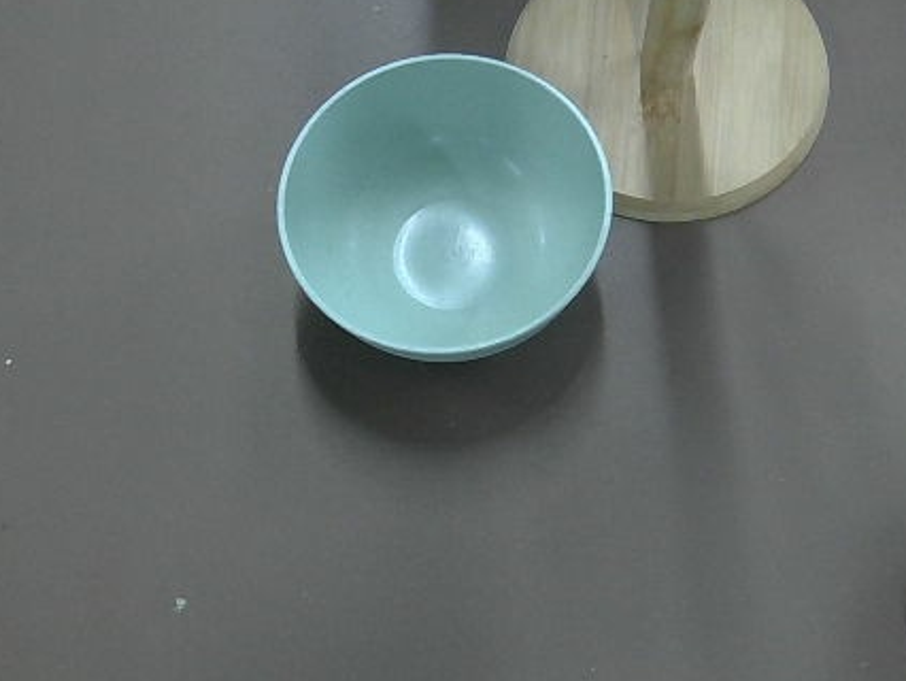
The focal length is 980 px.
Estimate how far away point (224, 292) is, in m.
0.446
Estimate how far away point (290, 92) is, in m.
0.475
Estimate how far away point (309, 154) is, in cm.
40.6
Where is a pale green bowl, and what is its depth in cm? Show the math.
Location: (445, 198)
Opposite edges: (331, 318), (556, 92)
Apparent size = sqrt((556 - 331)^2 + (318 - 92)^2) = 319 px
Actual size: about 13.2 cm
Depth = focal length * actual size / apparent size = 980 * 13.2 / 319 = 40.6 cm
